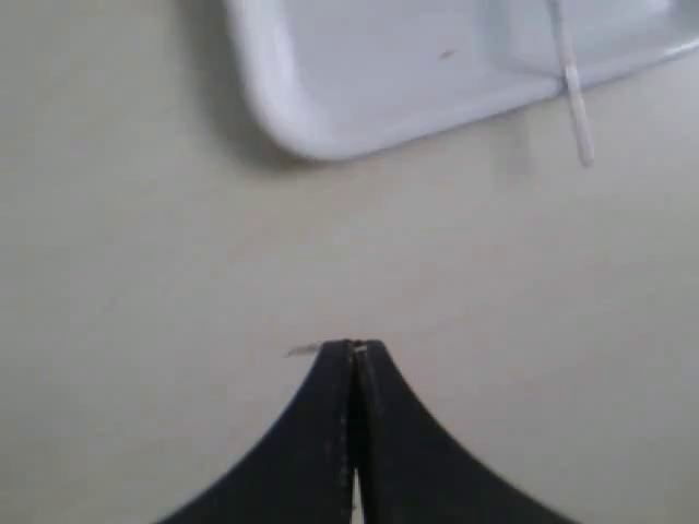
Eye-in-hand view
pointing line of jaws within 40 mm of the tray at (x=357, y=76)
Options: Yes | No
No
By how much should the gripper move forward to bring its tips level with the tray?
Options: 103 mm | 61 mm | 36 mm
103 mm
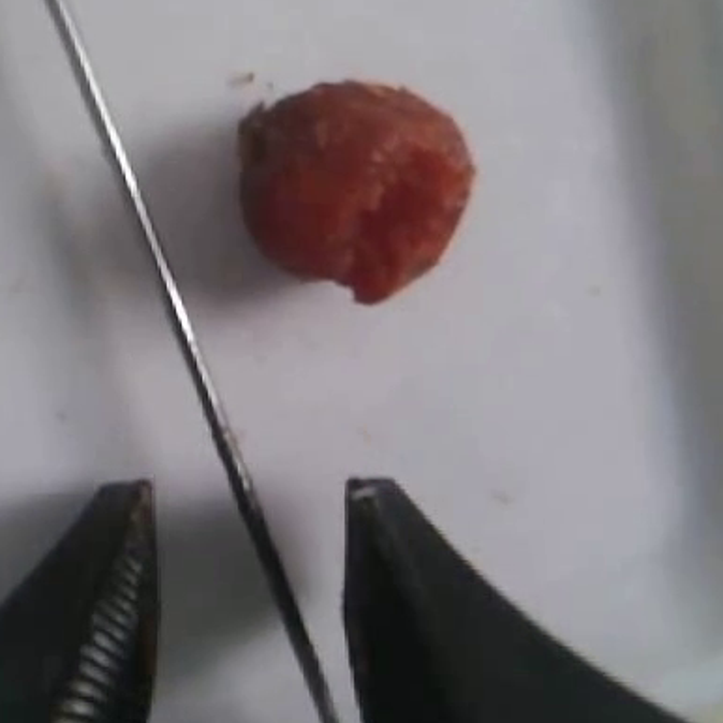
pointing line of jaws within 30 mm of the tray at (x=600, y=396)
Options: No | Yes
No
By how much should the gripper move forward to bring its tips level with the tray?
17 mm.
